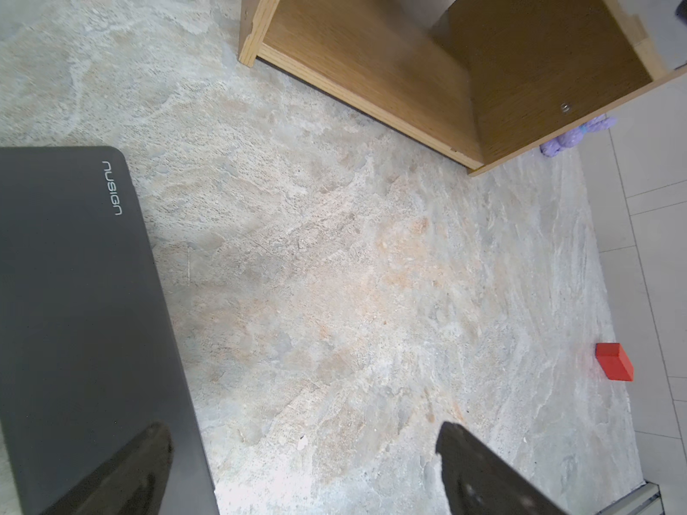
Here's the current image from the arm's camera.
In the depth comparison of point (612, 168) and point (444, 306), the closer one is point (444, 306).
Along the optical axis, point (389, 235) lies beyond point (293, 176) by five centimetres.
Point (389, 235) and point (612, 168) are sixty-seven centimetres apart.
The Euclidean distance from point (293, 176) to point (444, 306) measures twenty centimetres.
The distance between the camera and point (649, 163) comes out to sixty-five centimetres.
Point (645, 474) sits fifty-seven centimetres from the camera.
The range from the camera to point (104, 47) is sixteen centimetres.
